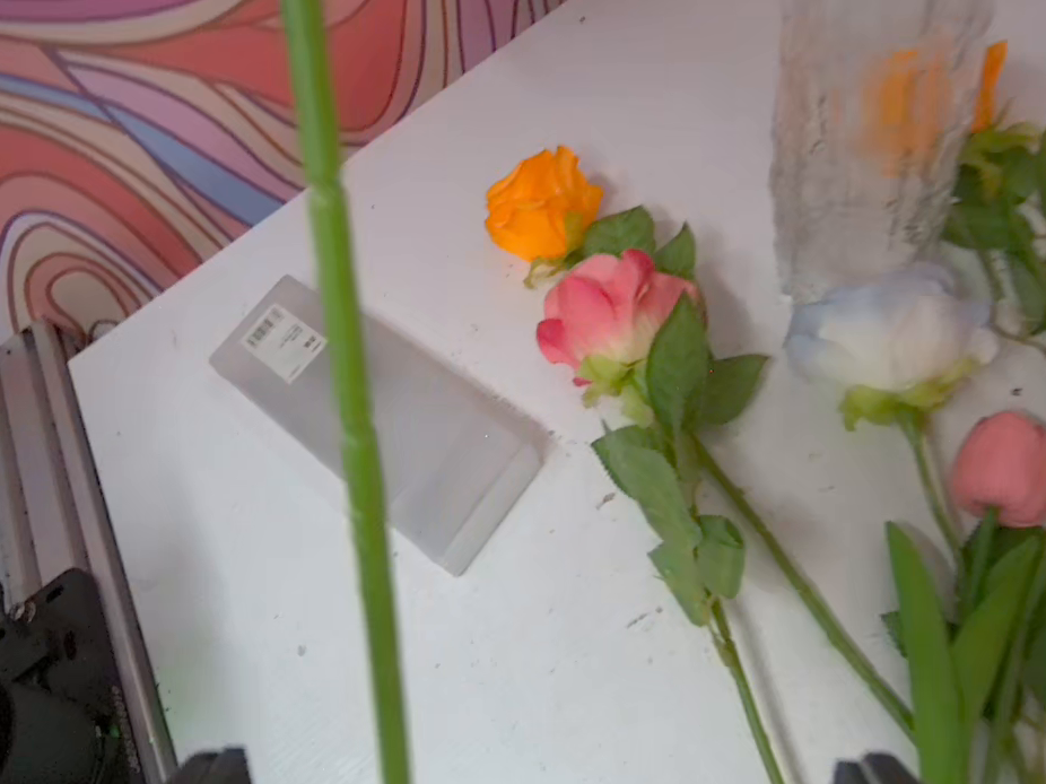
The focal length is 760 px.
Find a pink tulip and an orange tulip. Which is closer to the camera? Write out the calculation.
Pink tulip: at (1002, 473), depth ≈ 30.9 cm
Orange tulip: at (542, 206), depth ≈ 42.5 cm
Comparison: 30.9 < 42.5
Closer: pink tulip
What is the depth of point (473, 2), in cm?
61.0
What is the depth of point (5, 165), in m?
0.491
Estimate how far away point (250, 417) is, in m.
0.466
